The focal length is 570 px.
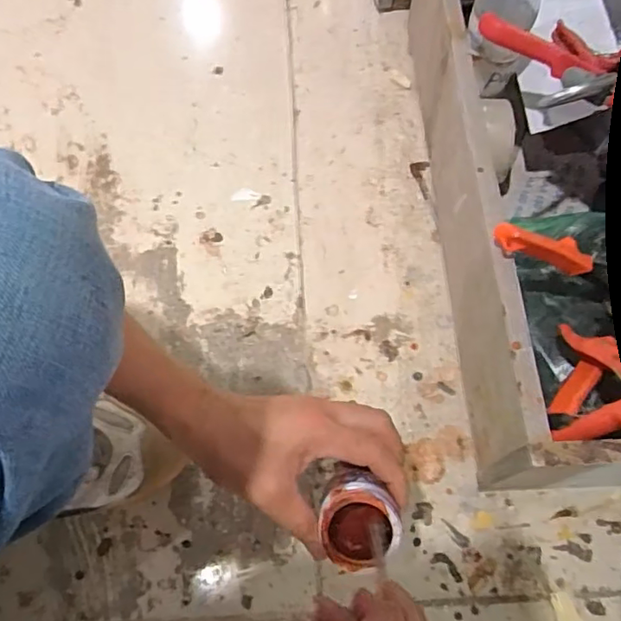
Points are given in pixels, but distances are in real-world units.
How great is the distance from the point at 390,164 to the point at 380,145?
0.03 metres

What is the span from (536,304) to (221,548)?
0.38 meters

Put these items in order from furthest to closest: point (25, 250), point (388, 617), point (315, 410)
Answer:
point (315, 410)
point (388, 617)
point (25, 250)

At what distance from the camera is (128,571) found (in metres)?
0.52

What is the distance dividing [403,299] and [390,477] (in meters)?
0.27

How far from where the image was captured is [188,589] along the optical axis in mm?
515

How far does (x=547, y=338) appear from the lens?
0.54 m

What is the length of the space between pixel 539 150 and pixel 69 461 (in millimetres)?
615

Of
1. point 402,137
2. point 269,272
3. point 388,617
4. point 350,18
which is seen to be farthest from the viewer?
point 350,18

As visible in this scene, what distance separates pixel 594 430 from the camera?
42.5 cm

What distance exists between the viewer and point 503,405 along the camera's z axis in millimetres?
460

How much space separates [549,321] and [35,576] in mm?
533

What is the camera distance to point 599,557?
0.52 meters

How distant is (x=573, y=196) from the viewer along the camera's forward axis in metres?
0.66

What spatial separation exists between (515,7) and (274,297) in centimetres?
38.4

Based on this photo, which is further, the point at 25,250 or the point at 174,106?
the point at 174,106

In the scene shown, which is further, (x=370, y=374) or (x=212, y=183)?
(x=212, y=183)

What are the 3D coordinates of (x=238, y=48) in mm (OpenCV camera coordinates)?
(-99, -361, 787)

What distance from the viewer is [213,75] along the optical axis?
2.506ft

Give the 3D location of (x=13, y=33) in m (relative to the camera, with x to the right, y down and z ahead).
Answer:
(-0.414, -0.386, 0.799)

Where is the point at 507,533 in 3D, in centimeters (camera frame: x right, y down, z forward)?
(18.1, 20.5, 52.8)

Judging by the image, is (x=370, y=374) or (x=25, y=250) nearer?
(x=25, y=250)

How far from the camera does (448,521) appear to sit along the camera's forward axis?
0.53 meters
